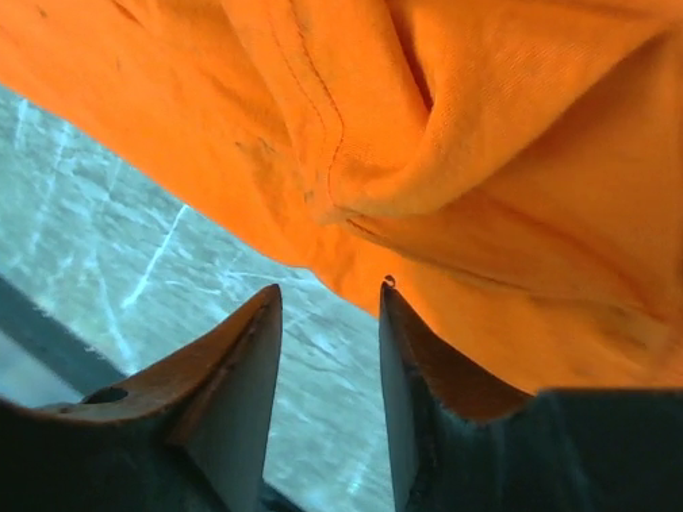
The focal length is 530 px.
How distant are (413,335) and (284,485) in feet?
1.101

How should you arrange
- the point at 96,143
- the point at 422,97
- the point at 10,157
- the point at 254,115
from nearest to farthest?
the point at 422,97
the point at 254,115
the point at 96,143
the point at 10,157

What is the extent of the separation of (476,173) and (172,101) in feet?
0.446

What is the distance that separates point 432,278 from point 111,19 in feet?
0.499

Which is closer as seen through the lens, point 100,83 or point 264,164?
point 264,164

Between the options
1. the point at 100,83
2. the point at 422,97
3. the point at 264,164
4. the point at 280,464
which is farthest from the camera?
the point at 280,464

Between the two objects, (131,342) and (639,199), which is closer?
(639,199)

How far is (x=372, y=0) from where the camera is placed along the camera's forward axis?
0.113 m

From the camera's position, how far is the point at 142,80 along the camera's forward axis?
0.680 feet

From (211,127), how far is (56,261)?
0.244 meters

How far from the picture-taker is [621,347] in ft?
0.469

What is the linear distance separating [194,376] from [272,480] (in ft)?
1.160

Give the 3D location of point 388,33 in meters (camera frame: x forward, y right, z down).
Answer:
(0.115, 0.010, -0.049)

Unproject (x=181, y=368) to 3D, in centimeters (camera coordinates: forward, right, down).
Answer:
(8.9, -2.7, 1.9)

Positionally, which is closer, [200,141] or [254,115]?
[254,115]

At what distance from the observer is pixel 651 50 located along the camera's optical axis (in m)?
0.107

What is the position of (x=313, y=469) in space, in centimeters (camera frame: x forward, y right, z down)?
(35.1, -1.8, 13.9)

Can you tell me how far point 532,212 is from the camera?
13.5 cm

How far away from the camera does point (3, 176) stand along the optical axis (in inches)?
13.49

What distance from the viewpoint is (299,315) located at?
0.830 ft

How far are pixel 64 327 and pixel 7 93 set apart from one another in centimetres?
24.2

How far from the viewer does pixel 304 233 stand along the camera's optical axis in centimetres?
20.2

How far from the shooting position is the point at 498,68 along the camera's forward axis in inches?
4.11
